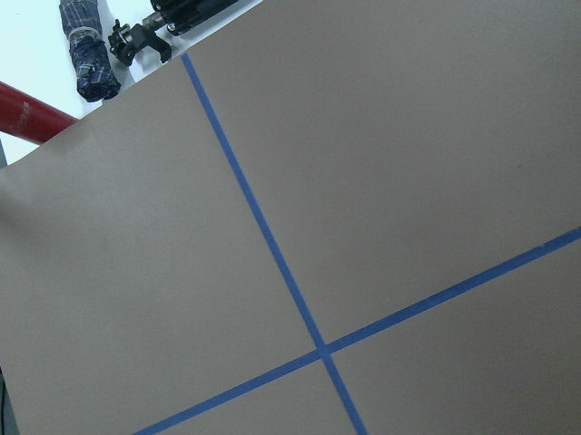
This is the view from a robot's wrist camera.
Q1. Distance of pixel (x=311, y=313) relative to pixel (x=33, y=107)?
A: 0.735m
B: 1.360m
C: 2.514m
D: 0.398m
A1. D

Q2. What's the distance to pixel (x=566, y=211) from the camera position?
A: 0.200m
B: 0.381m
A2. B

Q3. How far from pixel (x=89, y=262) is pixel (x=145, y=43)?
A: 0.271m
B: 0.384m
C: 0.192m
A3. A

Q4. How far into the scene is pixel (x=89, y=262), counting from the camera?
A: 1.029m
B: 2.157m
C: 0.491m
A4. C

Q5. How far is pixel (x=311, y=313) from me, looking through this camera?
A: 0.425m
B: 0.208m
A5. A

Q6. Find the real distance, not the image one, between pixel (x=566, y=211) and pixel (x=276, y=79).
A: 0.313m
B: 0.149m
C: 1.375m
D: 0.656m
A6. A

